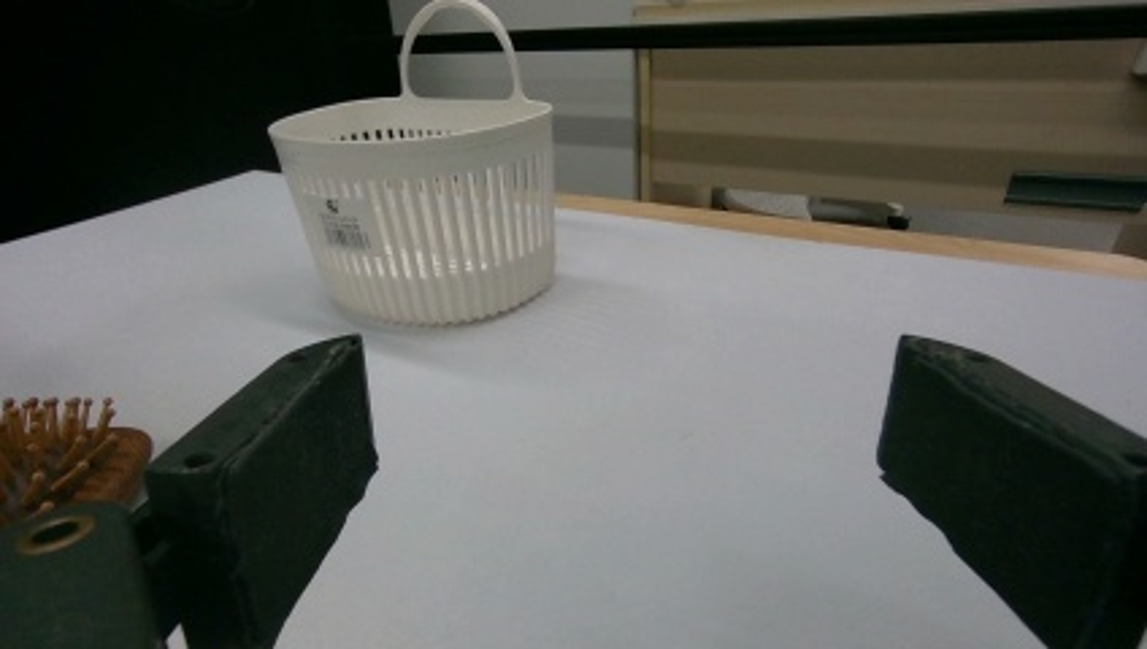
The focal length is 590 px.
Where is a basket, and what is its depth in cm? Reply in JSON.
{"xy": [420, 171], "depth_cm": 26.8}
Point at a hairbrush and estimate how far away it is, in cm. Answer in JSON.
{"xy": [74, 461], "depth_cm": 20.2}
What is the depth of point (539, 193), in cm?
31.2
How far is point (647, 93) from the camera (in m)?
1.432
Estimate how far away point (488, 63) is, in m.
1.566
